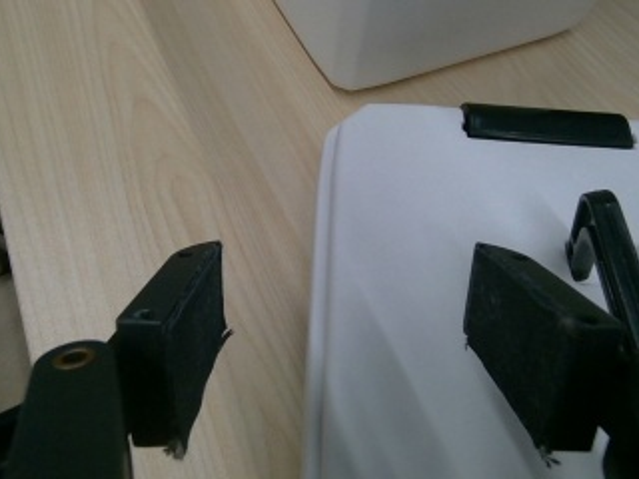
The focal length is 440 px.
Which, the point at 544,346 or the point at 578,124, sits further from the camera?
the point at 578,124

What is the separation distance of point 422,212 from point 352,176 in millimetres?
29

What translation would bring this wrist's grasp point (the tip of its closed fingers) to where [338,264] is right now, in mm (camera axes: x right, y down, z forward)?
(2, 2, 33)

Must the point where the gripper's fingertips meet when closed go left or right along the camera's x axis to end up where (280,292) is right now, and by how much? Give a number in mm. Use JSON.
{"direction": "left", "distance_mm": 20}

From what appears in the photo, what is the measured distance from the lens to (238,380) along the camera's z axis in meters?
0.152

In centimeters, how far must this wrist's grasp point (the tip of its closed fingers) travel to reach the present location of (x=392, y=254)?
4.1

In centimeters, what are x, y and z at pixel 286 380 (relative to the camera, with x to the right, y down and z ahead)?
(-1.2, 5.0, 15.3)

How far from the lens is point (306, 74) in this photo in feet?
0.721

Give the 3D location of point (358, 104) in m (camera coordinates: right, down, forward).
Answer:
(0.019, -0.066, 0.214)

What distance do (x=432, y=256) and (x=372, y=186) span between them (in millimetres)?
33

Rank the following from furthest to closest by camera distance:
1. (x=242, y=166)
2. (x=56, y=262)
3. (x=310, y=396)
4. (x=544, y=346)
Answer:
(x=242, y=166), (x=56, y=262), (x=310, y=396), (x=544, y=346)

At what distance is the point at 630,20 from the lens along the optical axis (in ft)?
0.854

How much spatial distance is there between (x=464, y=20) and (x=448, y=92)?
0.034 m

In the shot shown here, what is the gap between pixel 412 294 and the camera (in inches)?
5.62

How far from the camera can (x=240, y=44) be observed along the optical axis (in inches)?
8.87

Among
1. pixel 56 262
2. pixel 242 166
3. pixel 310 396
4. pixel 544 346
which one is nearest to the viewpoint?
pixel 544 346

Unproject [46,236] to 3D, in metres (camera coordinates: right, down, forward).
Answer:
(-0.110, -0.001, 0.170)

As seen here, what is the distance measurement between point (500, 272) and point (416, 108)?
107 mm

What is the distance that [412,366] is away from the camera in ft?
0.435

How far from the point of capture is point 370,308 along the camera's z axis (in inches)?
5.50

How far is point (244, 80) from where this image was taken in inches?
8.45

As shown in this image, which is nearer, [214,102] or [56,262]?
[56,262]

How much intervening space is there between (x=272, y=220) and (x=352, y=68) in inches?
3.14

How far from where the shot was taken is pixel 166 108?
203mm

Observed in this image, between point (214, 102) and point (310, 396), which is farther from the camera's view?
point (214, 102)

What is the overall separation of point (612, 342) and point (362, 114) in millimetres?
129

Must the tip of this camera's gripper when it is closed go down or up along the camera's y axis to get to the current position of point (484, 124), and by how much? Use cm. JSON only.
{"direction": "up", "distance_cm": 5.2}
